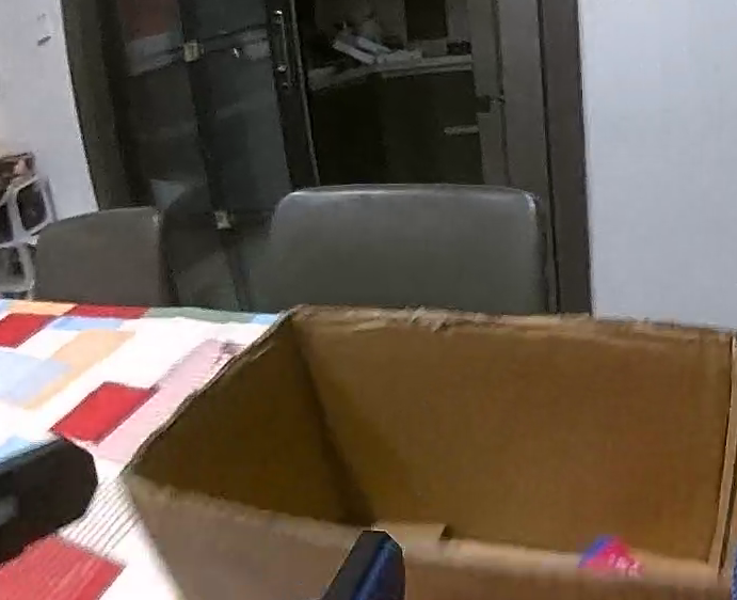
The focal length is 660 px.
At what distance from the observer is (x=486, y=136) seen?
161.1 centimetres

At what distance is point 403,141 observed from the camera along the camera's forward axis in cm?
364.3

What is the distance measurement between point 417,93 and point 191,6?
1.971 m

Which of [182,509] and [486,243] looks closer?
[182,509]

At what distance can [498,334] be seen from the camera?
298 millimetres

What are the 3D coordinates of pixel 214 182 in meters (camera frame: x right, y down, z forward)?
(-0.473, -0.350, 1.927)

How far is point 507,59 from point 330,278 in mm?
951

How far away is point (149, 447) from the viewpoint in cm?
25.7

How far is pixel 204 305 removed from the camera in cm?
217.7

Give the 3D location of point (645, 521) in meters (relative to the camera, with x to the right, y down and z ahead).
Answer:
(0.141, 0.116, 0.306)

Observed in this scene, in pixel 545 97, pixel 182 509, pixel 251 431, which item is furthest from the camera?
pixel 545 97

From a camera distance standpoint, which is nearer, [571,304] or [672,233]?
[672,233]

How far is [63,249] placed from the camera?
103.5 centimetres

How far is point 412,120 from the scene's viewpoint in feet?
11.722

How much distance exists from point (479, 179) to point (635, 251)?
2.304 meters

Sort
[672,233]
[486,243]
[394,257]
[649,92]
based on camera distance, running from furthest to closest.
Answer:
[672,233] → [649,92] → [394,257] → [486,243]

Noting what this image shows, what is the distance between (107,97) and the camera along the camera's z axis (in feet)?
6.509

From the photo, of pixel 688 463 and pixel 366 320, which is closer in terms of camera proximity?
pixel 688 463

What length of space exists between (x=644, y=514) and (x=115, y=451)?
0.456 m

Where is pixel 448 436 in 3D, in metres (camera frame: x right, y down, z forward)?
(0.041, 0.071, 0.338)

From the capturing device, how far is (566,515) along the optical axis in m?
0.326

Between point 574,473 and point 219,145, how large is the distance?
1727 mm

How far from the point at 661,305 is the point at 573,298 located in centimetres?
19.8
